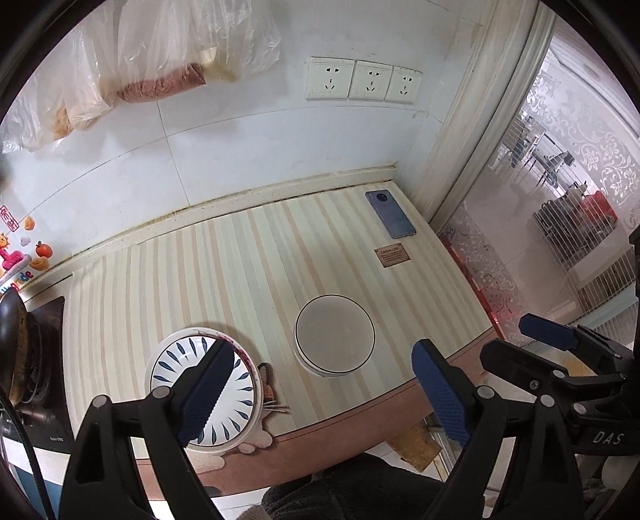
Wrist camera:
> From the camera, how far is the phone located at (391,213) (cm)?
58.3 cm.
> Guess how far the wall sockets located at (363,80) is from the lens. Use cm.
36.5 cm.
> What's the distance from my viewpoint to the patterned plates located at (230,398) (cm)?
32.7 cm.
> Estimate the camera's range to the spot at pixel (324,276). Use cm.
48.1 cm.
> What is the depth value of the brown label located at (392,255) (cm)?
52.4 cm.
